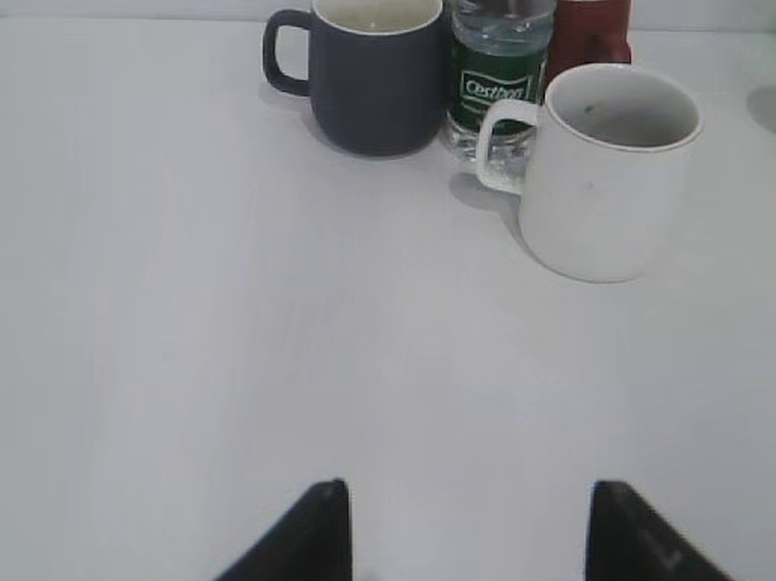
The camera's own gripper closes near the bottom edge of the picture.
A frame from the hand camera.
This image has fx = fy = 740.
Please say if the bottle at pixel (500, 43) is on the left or right of the tool. Should be right.
how far sideways is the white cup at pixel (600, 187) from the tool tip About 69 mm right, I think.
How far to go forward till I'm level with the white cup at pixel (600, 187)? About 273 mm along the axis.
Going 700 mm along the direction the fingers point: short of the bottle at pixel (500, 43) still? True or false? false
